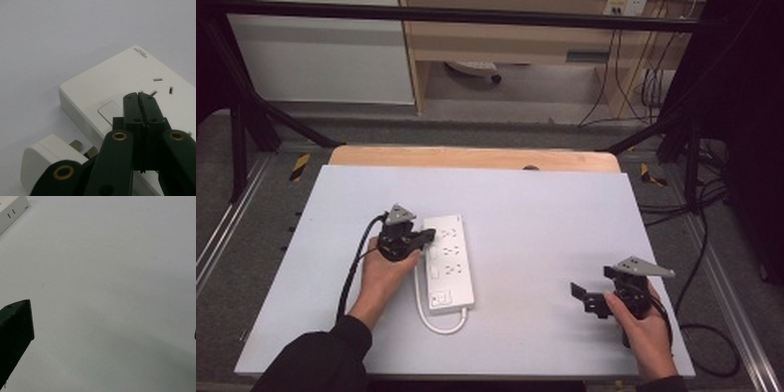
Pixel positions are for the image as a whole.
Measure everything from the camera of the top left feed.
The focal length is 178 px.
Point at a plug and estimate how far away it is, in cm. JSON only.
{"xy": [47, 157], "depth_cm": 8.3}
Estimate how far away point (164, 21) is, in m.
0.25
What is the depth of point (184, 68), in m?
0.20
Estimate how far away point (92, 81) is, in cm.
13.2
